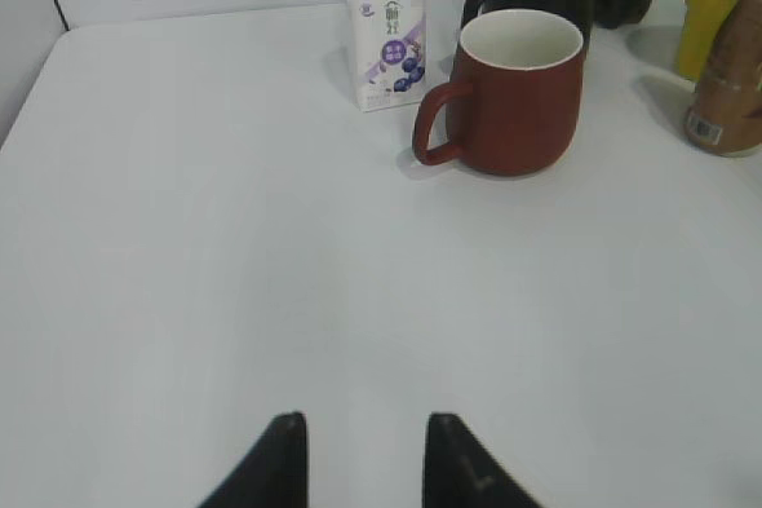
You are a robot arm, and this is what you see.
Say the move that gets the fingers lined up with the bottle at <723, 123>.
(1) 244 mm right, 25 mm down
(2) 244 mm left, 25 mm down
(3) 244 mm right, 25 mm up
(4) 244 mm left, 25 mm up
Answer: 3
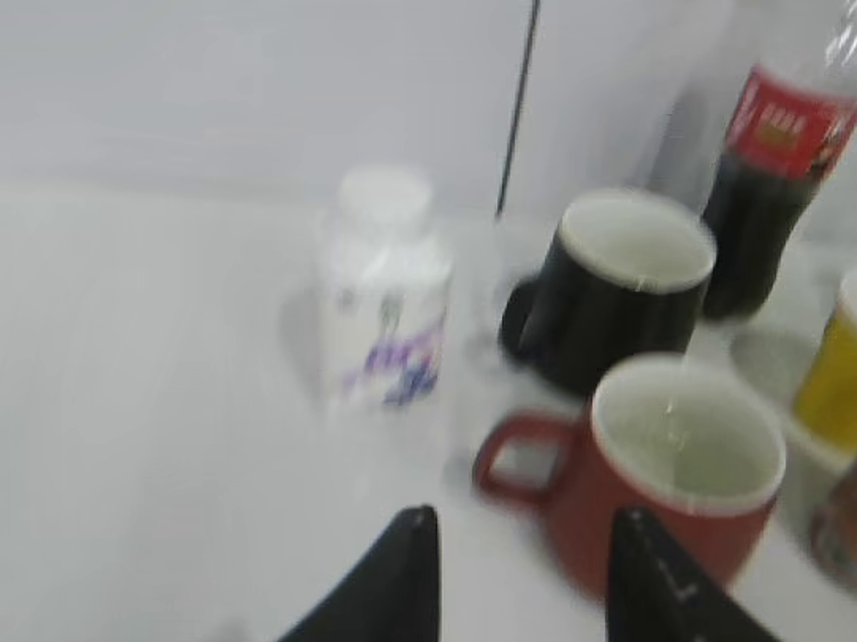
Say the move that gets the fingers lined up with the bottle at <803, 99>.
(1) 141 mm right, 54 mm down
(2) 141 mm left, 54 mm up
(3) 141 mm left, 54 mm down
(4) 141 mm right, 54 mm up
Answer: 4
